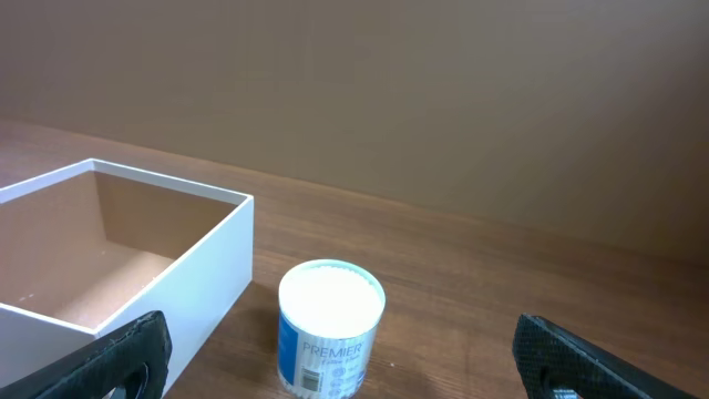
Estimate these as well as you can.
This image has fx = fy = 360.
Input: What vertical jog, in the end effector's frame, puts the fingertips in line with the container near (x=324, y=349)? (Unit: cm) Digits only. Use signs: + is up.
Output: -12.3
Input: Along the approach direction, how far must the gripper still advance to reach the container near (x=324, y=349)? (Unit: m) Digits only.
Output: 0.107
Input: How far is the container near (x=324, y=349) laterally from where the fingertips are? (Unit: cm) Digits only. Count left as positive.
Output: 1.9
